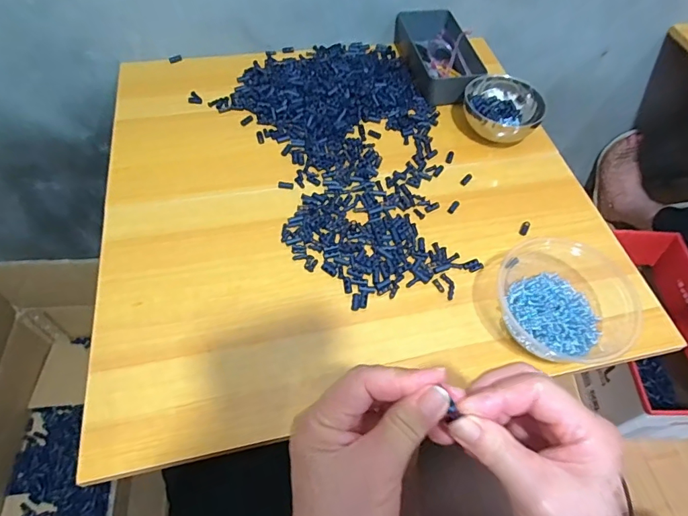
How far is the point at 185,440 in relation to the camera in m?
0.398

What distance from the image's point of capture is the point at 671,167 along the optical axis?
1.221 meters

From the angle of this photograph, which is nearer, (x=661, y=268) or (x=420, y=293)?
(x=420, y=293)

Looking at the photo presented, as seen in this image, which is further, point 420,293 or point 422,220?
point 422,220

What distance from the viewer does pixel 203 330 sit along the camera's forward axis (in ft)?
1.508

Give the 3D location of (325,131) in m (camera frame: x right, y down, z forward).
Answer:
(-0.024, -0.172, 0.612)

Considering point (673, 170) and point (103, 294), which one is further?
point (673, 170)

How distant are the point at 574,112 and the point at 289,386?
0.858 meters

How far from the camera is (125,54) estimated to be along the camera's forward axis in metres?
0.681

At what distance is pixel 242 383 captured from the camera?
43.2 cm

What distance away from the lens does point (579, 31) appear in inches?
31.06

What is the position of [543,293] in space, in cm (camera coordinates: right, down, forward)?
(21.5, 3.8, 47.2)

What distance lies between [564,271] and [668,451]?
2.051 feet

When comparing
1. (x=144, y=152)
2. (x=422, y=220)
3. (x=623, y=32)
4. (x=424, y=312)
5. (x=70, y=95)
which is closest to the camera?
(x=424, y=312)

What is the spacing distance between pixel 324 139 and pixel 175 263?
25.3 cm

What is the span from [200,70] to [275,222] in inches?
12.53

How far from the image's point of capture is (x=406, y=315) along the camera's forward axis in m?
0.473

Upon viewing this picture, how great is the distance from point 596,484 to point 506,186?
0.415m

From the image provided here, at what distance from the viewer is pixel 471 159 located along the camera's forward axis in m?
0.603

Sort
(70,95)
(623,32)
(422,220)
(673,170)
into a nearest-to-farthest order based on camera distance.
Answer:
1. (422,220)
2. (70,95)
3. (623,32)
4. (673,170)

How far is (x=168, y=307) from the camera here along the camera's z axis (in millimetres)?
473

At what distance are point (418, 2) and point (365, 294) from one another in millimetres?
502

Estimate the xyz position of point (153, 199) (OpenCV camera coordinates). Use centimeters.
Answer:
(-22.7, -7.0, 55.1)
